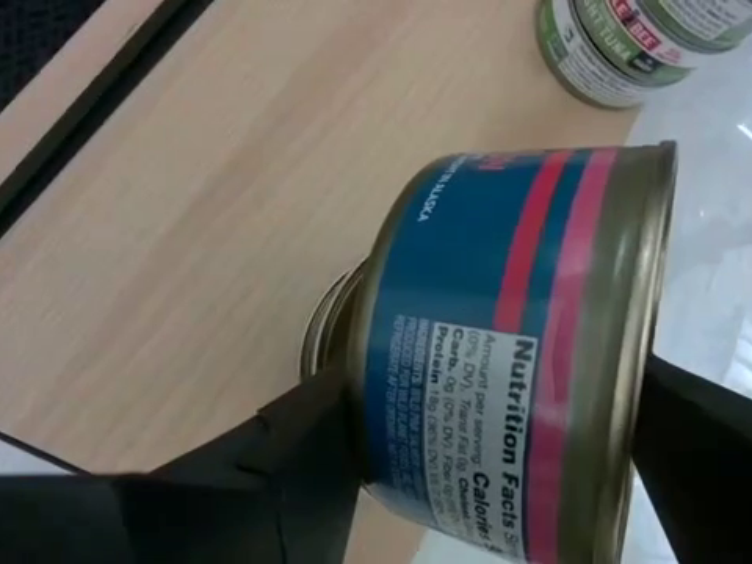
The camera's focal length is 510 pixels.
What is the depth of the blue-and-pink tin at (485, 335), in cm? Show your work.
Physical size: about 4.8 cm
Edges: (352, 316), (645, 359)
Size in pixels = sqrt((645 - 352)^2 + (359 - 316)^2) = 296 px
Distance = focal length * physical size / size in pixels = 510 * 4.8 / 296 = 8.3 cm
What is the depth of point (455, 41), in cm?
26.3
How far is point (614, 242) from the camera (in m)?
0.076
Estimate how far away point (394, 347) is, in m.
0.084
